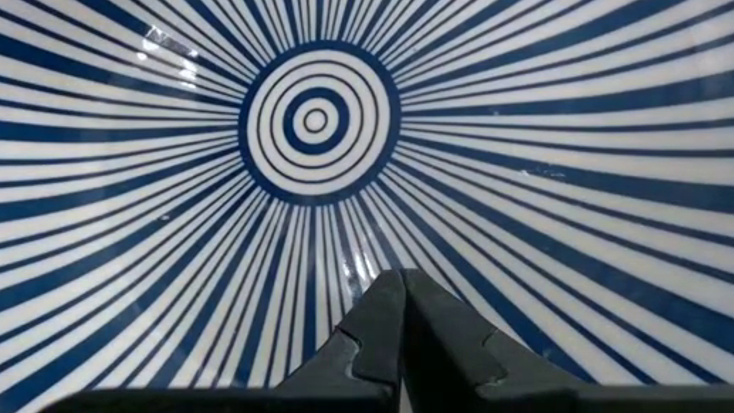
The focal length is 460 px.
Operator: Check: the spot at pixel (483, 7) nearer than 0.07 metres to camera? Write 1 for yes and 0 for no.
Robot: 0
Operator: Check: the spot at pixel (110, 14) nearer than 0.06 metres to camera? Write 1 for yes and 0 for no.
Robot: 0
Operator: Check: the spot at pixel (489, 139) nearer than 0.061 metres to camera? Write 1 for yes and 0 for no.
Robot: 0
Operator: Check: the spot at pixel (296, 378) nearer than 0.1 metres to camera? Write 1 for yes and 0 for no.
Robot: 1
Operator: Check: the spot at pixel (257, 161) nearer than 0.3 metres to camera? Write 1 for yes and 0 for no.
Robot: 1
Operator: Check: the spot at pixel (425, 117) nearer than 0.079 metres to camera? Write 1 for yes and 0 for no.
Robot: 0
